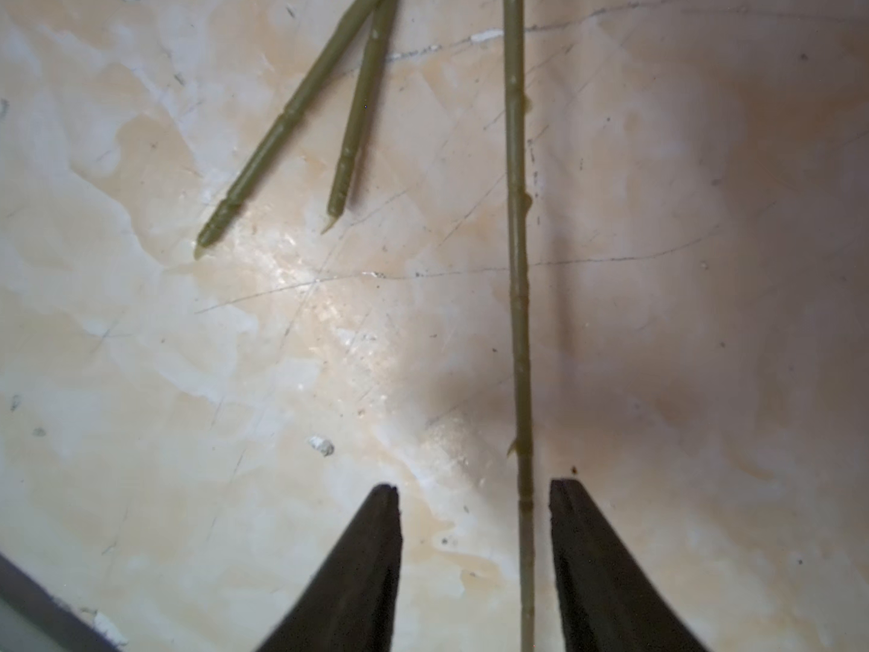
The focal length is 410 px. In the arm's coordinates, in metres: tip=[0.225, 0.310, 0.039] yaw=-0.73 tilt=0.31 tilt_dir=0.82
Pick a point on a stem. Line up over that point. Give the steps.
Stem: pixel (309, 95)
Spot straight below the gripper: (473, 450)
Error right in the image: about -0.043 m
Error up in the image: about 0.093 m
Image right, in the arm's axes = (cos(yaw), sin(yaw)) = (cos(-0.73), sin(-0.73)) = (0.745, -0.667)
Image up, in the arm's axes = (-sin(yaw), cos(yaw)) = (0.667, 0.745)
Move = error right * image right + error up * image up = -0.043 * (0.745, -0.667) + 0.093 * (0.667, 0.745) = (0.030, 0.098) m
New position = tip + move = (0.225, 0.310) + (0.030, 0.098) = (0.255, 0.408) m
Distance to move = sqrt(0.030^2 + 0.098^2) = 0.102 m
Already lined up (within 0.02 m)? 0.102 >= 0.02, so no
